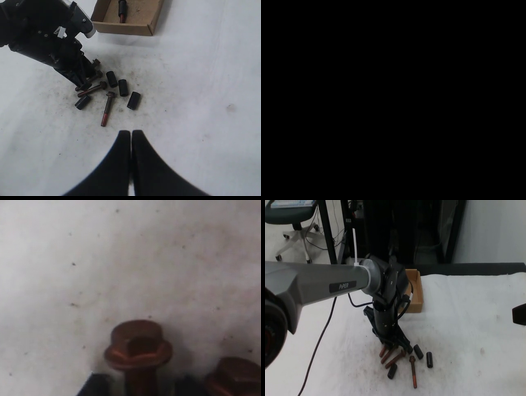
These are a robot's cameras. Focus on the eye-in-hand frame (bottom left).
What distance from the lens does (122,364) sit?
101mm

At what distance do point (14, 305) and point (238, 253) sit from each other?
7.1 cm

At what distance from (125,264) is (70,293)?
0.064 feet

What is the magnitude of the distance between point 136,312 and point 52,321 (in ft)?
0.089

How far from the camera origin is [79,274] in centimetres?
11.3

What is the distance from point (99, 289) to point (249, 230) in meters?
0.048

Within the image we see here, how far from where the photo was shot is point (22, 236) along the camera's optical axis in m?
0.112

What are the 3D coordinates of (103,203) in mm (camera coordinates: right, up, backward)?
(-8, 28, -108)

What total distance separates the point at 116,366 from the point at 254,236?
5.5cm

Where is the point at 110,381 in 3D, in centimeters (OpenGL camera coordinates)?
(-0.6, -2.7, -11.9)

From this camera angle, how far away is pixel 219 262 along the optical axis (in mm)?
109

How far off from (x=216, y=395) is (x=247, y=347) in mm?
19

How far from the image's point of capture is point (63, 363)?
4.72 inches

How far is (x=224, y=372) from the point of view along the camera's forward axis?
0.104 metres

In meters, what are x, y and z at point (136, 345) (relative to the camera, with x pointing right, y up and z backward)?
(0.002, -0.013, -0.102)

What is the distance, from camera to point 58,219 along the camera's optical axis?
0.362 feet

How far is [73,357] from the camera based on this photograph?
0.119 metres

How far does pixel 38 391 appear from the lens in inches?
4.83
